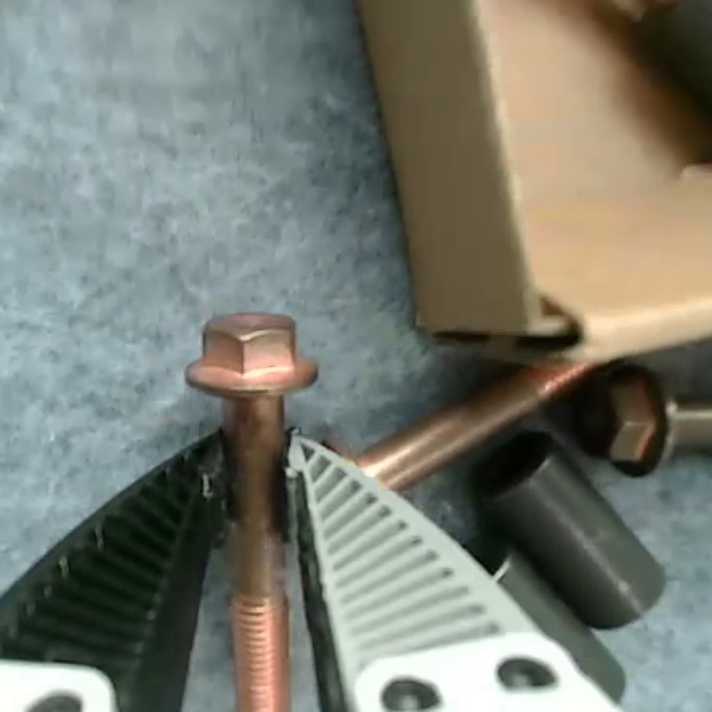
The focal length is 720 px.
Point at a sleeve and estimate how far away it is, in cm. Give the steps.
Pixel: (573, 533)
Edges: (534, 563), (608, 502)
Apparent size = sqrt((608 - 534)**2 + (563 - 502)**2) = 96 px
True size ~ 1.7 cm
Depth = focal length * true size / apparent size = 720 * 1.7 / 96 = 12.8 cm
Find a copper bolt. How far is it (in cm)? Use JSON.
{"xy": [252, 358], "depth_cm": 11.1}
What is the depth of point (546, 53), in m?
0.138
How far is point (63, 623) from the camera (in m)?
0.087
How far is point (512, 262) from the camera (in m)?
0.090
